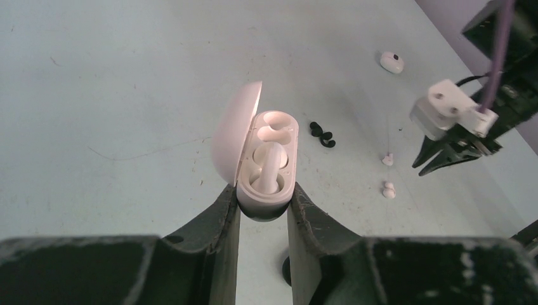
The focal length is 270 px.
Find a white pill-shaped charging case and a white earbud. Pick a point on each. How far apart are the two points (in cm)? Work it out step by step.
White pill-shaped charging case: at (252, 143), depth ≈ 12.6 cm
White earbud: at (266, 184), depth ≈ 11.0 cm
Offset across the image ≈ 1.8 cm
Depth offset = 12.6 − 11.0 = 1.6 cm
Straight-line distance = √(offset across the image² + depth offset²) = √(1.8² + 1.6²) = 2.4 cm
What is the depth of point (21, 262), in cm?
3.3
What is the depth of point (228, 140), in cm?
11.6
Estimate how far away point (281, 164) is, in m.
0.121
